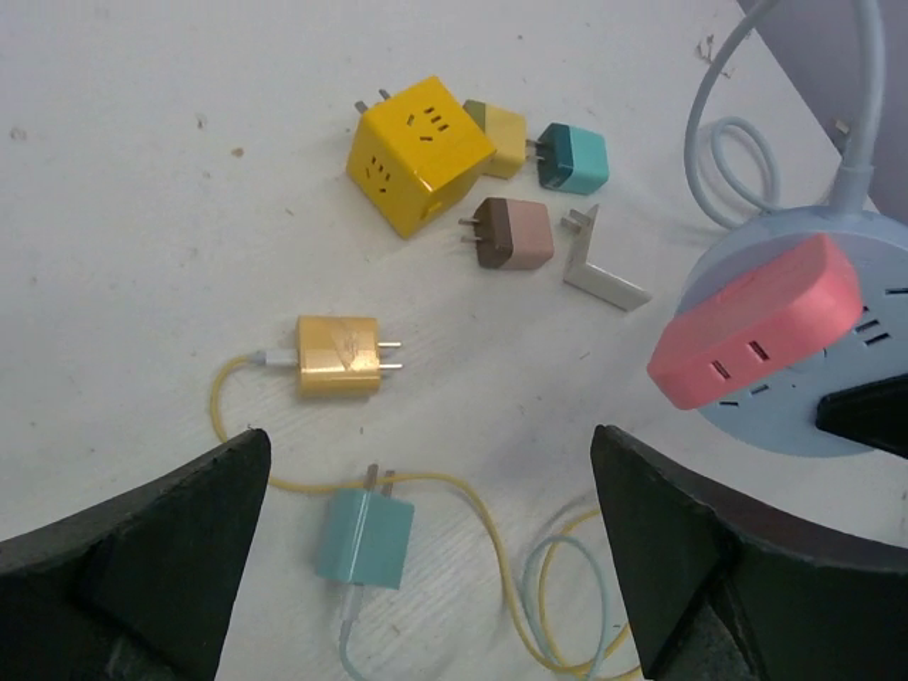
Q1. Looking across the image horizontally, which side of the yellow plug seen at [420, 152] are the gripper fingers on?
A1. right

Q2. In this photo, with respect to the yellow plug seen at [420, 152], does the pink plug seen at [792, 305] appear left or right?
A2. right

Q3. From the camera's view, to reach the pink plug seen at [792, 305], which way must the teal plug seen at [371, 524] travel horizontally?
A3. right

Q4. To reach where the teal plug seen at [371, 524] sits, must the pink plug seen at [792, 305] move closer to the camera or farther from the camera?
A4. farther

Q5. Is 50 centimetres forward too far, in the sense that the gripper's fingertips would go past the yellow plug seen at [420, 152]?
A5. yes

